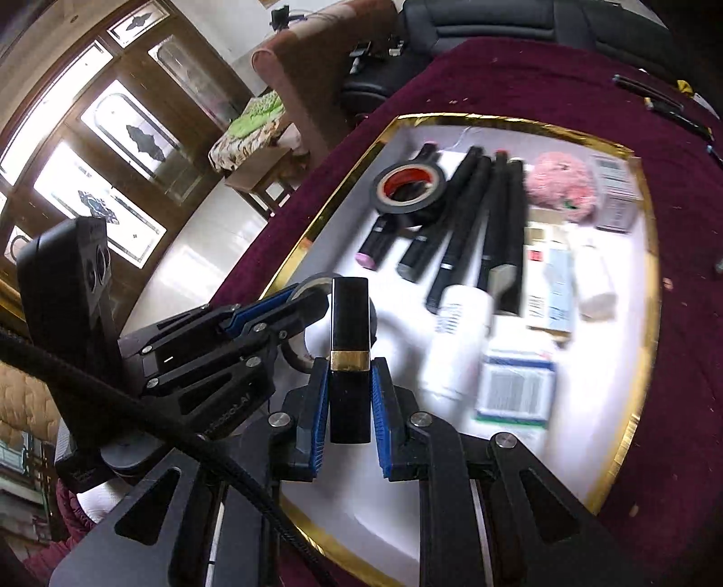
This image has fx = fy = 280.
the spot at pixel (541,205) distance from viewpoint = 15.8 centimeters
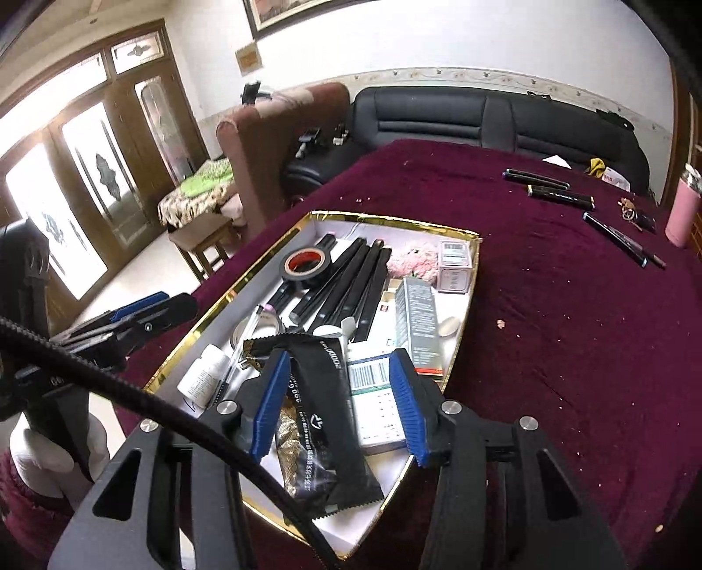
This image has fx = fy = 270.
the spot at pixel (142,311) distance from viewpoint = 13.7 centimeters
